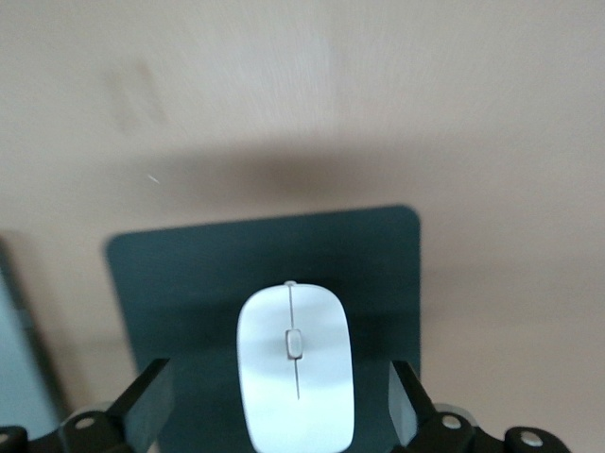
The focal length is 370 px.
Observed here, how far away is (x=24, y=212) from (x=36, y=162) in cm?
2.7

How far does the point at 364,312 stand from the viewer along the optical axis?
0.202m

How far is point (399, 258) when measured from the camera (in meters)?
0.194

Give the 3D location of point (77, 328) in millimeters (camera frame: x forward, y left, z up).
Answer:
(199, 124, -54)

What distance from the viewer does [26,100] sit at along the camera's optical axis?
16.5 centimetres

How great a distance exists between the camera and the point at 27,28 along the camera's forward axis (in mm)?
157

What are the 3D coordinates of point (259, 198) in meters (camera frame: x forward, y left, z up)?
(0.182, 0.023, 0.016)

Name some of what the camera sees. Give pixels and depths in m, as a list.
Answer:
- flat black mat [189,283]: 0.193 m
- white mouse [295,368]: 0.187 m

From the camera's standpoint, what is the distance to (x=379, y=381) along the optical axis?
21.6 cm

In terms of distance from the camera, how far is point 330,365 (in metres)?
0.188

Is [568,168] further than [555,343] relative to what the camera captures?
No

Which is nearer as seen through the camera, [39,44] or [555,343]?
[39,44]

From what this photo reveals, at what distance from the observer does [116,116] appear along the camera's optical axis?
0.552 feet

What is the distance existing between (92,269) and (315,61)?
0.500 feet

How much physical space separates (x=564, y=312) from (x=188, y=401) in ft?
0.736

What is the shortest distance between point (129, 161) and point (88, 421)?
0.375ft

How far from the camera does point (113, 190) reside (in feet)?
0.583

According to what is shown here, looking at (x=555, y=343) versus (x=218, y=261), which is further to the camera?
(x=555, y=343)
